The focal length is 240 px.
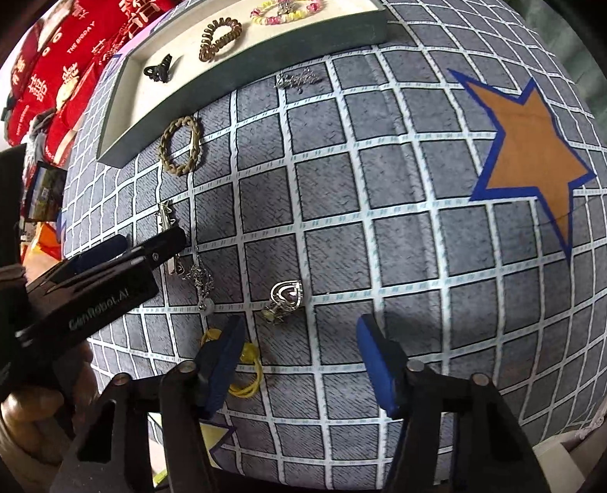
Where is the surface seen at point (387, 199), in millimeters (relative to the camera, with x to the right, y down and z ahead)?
(47, -27, 127)

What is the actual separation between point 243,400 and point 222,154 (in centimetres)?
18.0

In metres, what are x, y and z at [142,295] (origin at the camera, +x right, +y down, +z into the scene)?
(-0.077, 0.022, 0.094)

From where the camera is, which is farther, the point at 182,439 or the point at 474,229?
the point at 474,229

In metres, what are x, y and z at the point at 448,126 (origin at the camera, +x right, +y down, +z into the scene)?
(0.092, -0.078, 0.117)

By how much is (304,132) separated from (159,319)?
0.604ft

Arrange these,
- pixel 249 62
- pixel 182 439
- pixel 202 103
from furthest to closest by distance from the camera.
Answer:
pixel 202 103
pixel 249 62
pixel 182 439

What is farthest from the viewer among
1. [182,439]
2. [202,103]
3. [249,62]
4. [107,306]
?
[202,103]

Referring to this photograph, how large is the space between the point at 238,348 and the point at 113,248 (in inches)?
6.63

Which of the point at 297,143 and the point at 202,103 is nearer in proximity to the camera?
the point at 297,143

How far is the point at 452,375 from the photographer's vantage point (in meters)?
0.11

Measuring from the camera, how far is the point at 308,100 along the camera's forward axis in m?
0.14

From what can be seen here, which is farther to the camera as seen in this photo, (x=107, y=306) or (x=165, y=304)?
(x=165, y=304)

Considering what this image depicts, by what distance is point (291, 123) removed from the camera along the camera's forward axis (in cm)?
14.4

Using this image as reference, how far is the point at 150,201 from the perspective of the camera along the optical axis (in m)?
0.18

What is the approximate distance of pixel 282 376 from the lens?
0.447ft

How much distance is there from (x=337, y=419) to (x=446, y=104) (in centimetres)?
22.1

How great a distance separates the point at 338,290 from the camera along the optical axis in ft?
0.43

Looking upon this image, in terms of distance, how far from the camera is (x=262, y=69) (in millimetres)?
145

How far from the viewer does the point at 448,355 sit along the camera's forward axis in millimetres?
111

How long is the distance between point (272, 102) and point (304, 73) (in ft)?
0.11

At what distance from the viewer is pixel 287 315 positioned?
0.14 m

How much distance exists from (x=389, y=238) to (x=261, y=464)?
0.673 feet
